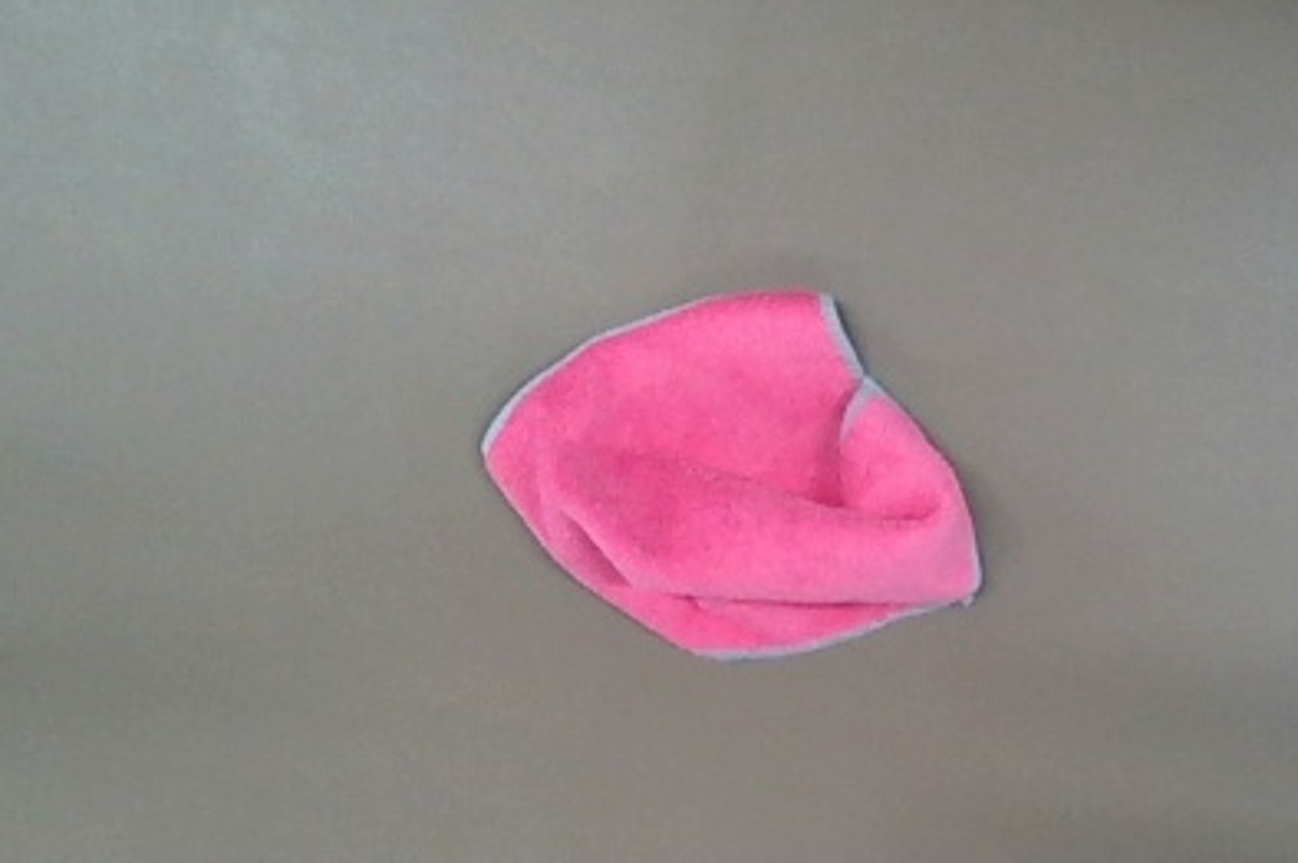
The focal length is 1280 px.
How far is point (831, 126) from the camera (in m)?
0.540
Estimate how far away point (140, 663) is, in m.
0.571
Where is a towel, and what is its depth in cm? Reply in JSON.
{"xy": [709, 462], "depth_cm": 55.6}
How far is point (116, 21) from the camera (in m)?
0.534
